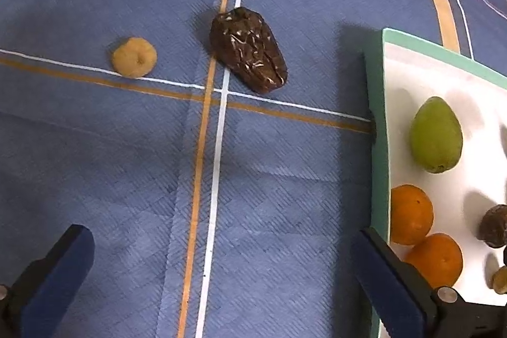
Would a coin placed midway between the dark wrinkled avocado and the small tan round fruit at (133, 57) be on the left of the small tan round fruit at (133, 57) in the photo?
No
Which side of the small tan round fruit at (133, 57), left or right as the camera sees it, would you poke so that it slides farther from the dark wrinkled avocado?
Right
